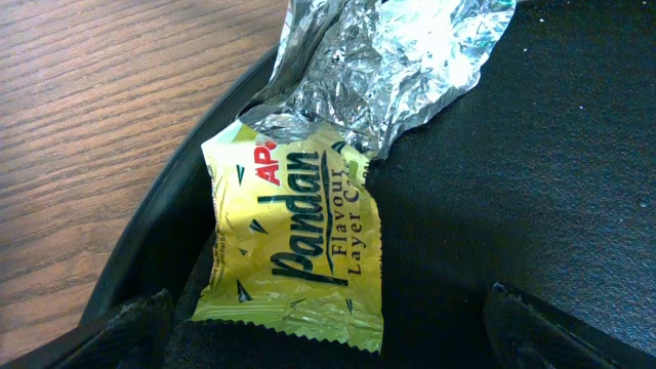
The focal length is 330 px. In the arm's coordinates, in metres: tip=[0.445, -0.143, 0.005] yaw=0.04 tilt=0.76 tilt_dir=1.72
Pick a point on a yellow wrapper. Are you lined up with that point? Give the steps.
Yellow wrapper: pixel (294, 281)
Going straight down, the gripper lands at: (327, 303)
Gap right in the picture ≈ -0.008 m
Gap up in the picture ≈ 0.006 m
Picture right, in the arm's axes = (cos(yaw), sin(yaw)) = (cos(0.04), sin(0.04)) = (0.999, 0.040)
Picture up, in the arm's axes = (-sin(yaw), cos(yaw)) = (-0.040, 0.999)
Move = gap right × picture right + gap up × picture up = -0.008 × (0.999, 0.040) + 0.006 × (-0.040, 0.999) = (-0.008, 0.006) m
Goal = tip + move = (0.445, -0.143) + (-0.008, 0.006) = (0.437, -0.137) m
Distance to move = √((-0.008)² + 0.006²) = 0.010 m
Lined up (within 0.02 m)? 0.010 < 0.02, so yes
